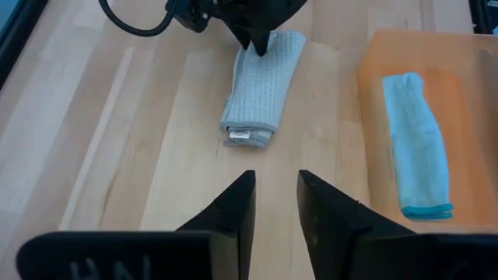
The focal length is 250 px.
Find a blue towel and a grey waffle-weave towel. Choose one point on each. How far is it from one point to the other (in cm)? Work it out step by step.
Blue towel: pixel (421, 164), depth ≈ 31.7 cm
Grey waffle-weave towel: pixel (250, 121), depth ≈ 32.3 cm
Difference in the image plane ≈ 22.4 cm
Depth difference = 32.3 − 31.7 = 0.6 cm
Distance = √(difference in the image plane² + depth difference²) = √(22.4² + 0.6²) = 22.4 cm
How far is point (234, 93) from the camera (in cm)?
34.8
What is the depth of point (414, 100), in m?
0.344
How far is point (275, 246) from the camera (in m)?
0.306
